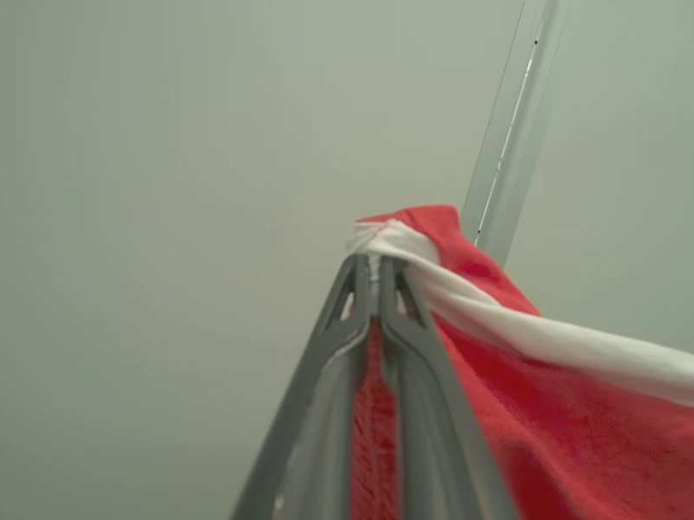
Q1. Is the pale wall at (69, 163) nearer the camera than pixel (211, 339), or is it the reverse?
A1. pale wall at (69, 163)

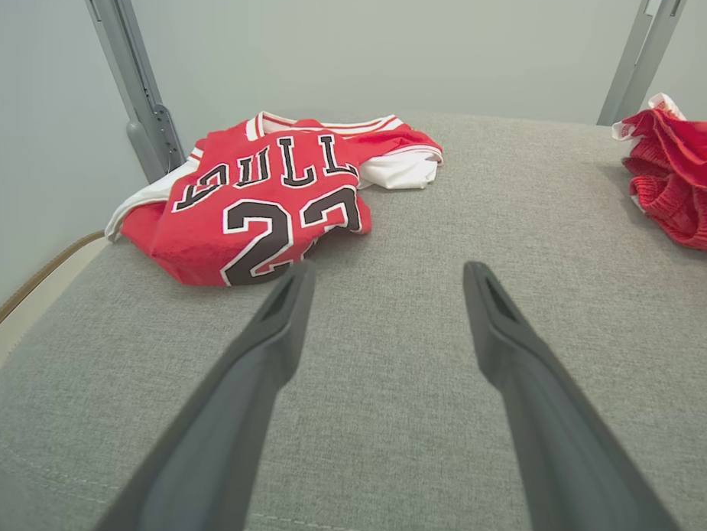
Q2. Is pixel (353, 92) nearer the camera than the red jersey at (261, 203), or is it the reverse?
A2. red jersey at (261, 203)

